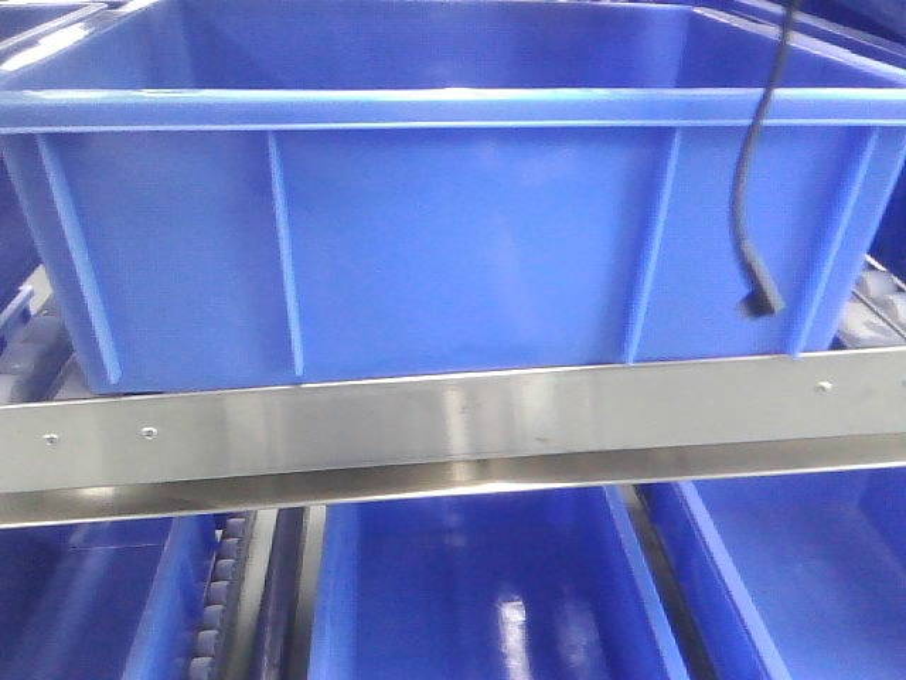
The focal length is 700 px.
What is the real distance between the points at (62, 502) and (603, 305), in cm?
37.2
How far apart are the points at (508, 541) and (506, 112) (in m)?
0.78
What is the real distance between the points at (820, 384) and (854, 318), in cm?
5.5
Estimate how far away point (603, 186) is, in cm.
35.6
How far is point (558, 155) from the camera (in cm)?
34.4
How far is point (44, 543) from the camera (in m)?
0.97
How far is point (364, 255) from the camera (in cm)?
36.5
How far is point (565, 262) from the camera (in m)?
0.38
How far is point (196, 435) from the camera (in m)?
0.42
